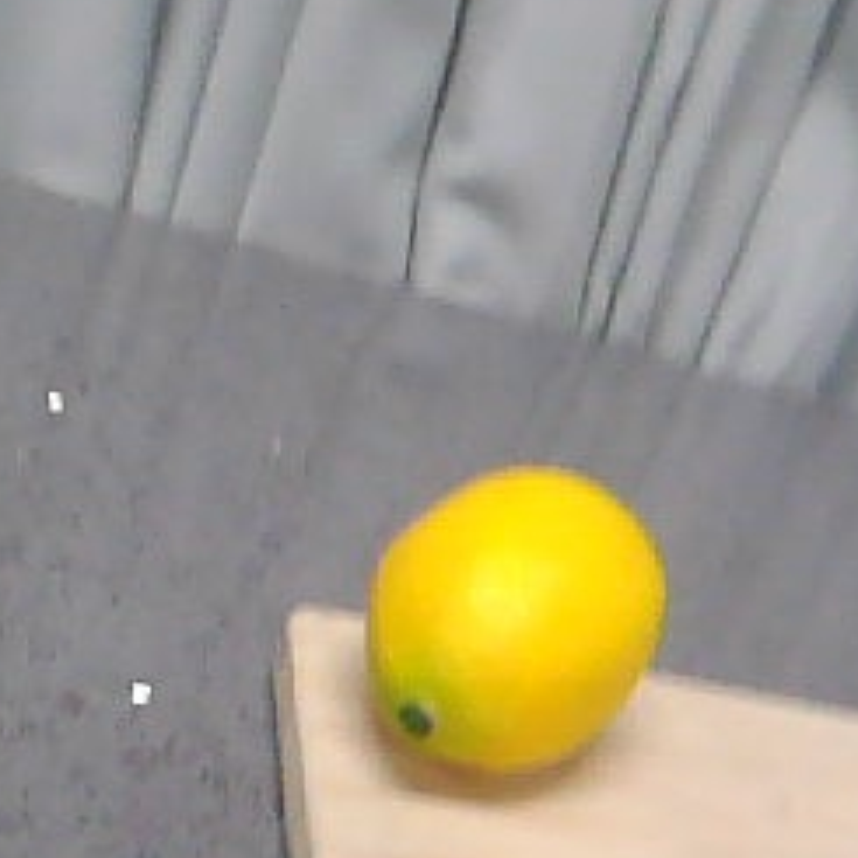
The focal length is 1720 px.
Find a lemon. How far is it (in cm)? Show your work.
Pixel: (516, 614)
Endpoints: (516, 467), (516, 768)
Apparent size = 768 − 467 = 301 px
True size ≈ 7.2 cm
Depth = focal length × true size ÷ apparent size = 1720 × 7.2 ÷ 301 = 41.1 cm
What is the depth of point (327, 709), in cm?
41.3
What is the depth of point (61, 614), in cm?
44.4
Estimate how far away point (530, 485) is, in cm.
40.8
